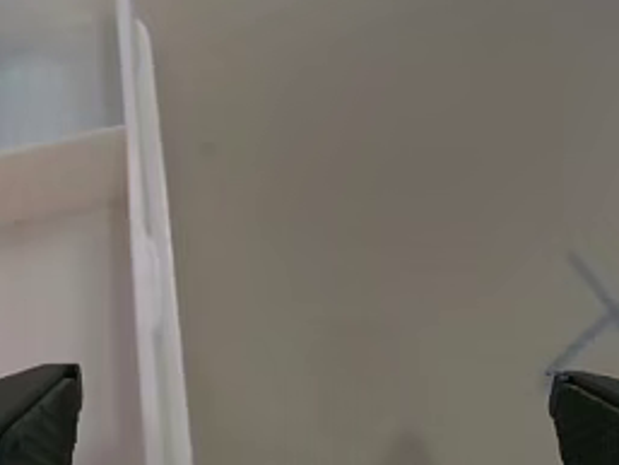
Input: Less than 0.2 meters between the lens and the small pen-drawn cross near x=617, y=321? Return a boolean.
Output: True
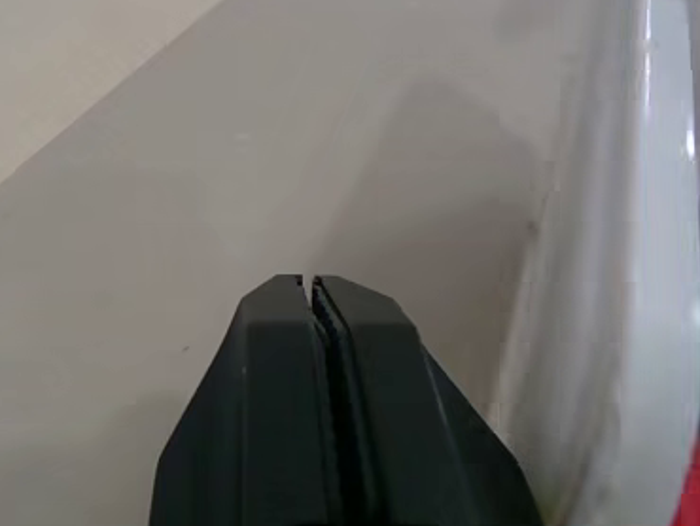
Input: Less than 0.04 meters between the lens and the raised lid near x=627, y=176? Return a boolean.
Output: False
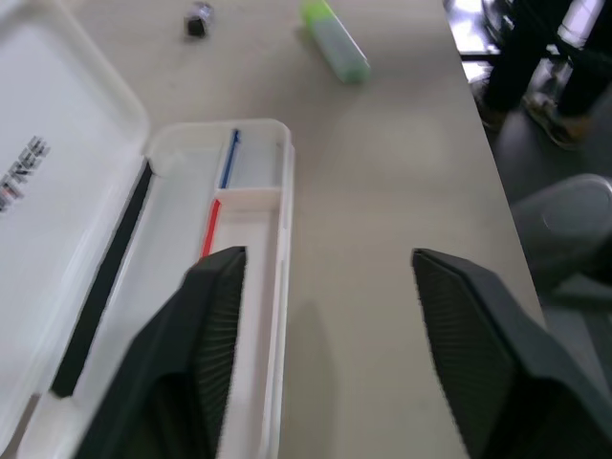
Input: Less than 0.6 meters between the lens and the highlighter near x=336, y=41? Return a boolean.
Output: True
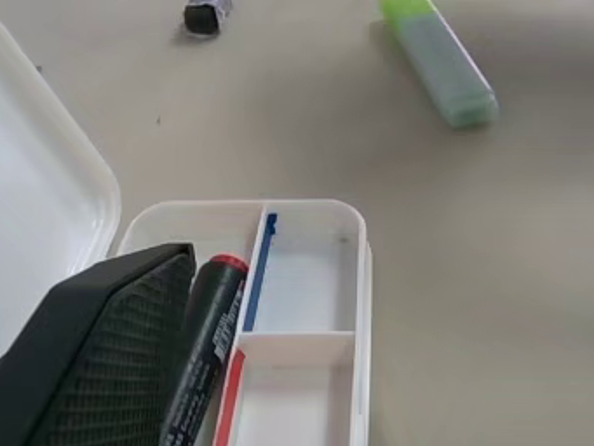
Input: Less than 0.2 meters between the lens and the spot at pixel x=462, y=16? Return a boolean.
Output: False
